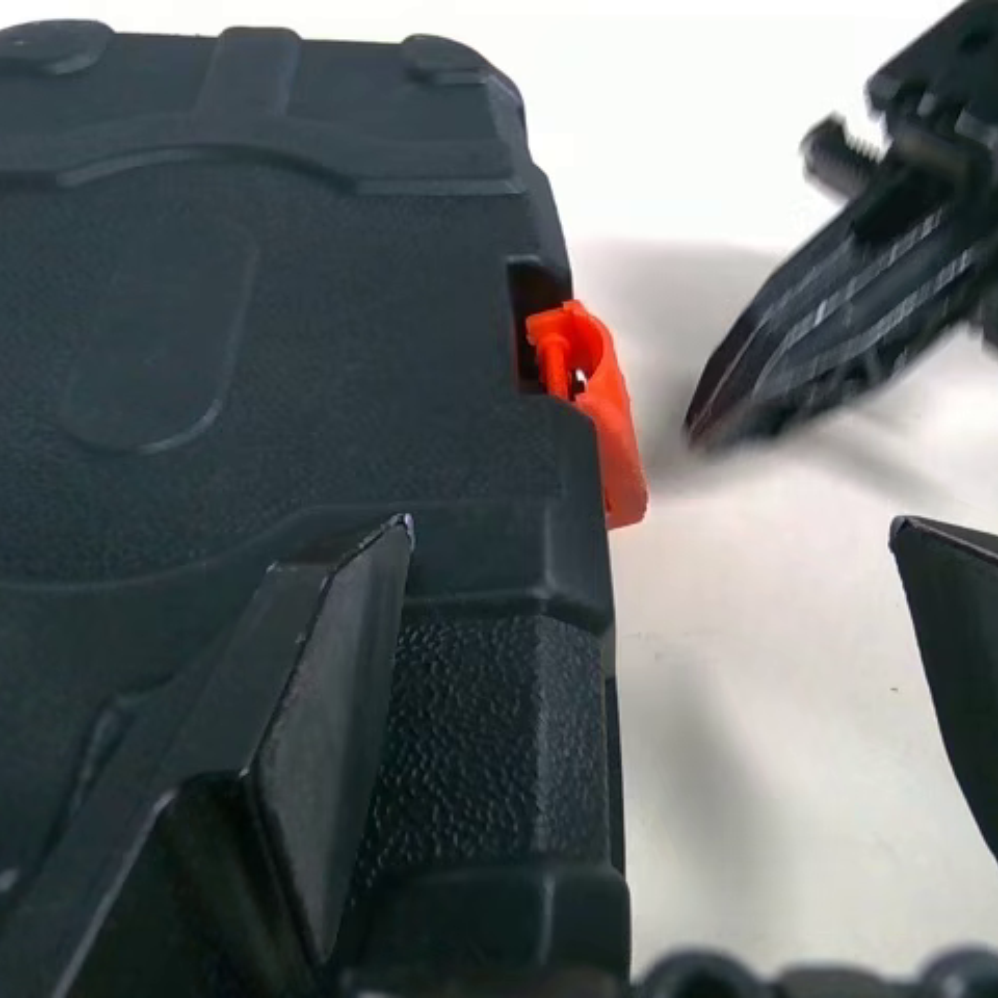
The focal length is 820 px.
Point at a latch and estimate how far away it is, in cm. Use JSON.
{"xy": [599, 406], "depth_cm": 13.5}
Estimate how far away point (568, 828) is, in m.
0.086
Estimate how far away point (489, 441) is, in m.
0.117
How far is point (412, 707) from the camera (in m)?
0.092
